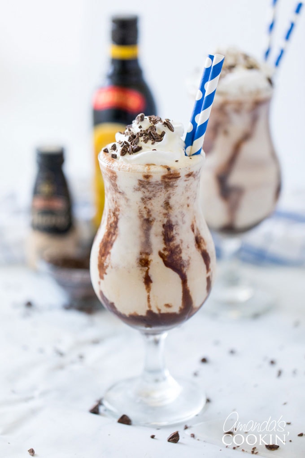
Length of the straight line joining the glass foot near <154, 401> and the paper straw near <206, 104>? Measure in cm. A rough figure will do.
About 24 centimetres

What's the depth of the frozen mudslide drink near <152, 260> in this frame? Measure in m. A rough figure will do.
About 0.70 metres

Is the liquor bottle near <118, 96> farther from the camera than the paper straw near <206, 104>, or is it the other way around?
The liquor bottle

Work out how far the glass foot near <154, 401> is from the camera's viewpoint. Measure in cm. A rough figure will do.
About 76 centimetres

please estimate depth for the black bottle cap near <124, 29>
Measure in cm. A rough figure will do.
About 94 centimetres

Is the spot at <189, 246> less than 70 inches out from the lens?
Yes

